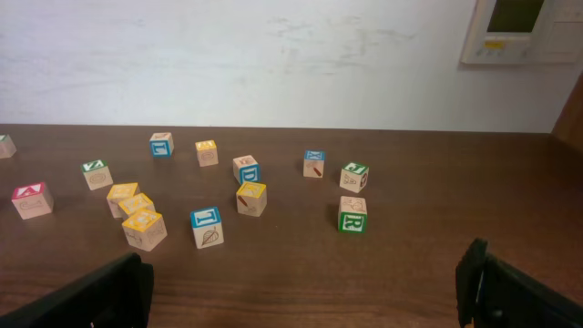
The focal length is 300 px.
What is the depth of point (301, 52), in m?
0.555
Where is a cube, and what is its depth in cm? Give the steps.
Location: (33, 201)
Edge pixels: (29, 186), (37, 216)
Span in the image = sqrt((37 - 29)^2 + (216 - 186)^2) = 31 px
True span ≈ 3.9 cm
Depth = focal length * true span / span in the image = 300 * 3.9 / 31 = 37.7 cm
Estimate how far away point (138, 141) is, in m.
0.561
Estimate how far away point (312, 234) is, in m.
0.351
